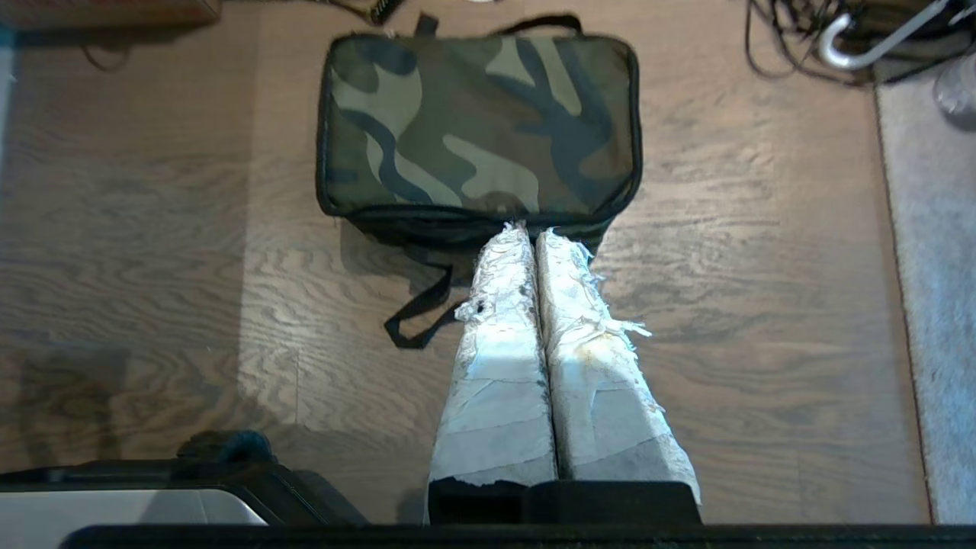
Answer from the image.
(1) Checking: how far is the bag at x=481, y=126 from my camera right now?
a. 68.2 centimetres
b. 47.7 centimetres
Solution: b
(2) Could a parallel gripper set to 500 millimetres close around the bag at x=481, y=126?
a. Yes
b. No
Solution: a
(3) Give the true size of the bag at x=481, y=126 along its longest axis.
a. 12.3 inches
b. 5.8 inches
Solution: a
